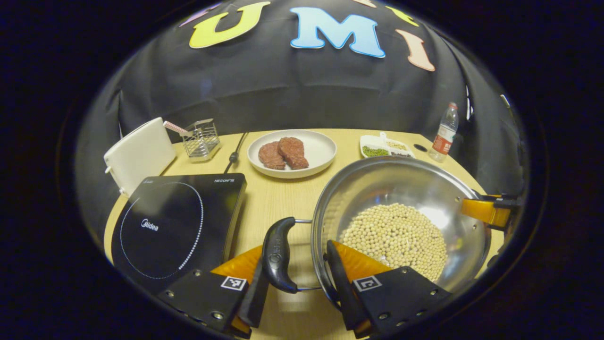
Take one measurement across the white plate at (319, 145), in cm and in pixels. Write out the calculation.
Actual size ≈ 20.8 cm
Opposite edges: (247, 154), (335, 154)
Size in the image = 335 - 247 = 88 px
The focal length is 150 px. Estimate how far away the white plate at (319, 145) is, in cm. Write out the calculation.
Depth = focal length × actual size / size in the image = 150 × 20.8 / 88 = 35.5 cm
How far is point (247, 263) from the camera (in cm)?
9.2
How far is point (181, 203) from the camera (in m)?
0.17
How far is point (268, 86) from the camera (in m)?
0.42
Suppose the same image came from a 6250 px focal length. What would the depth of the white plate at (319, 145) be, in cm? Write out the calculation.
Depth = focal length × actual size / size in the image = 6250 × 20.8 / 88 = 1477.3 cm
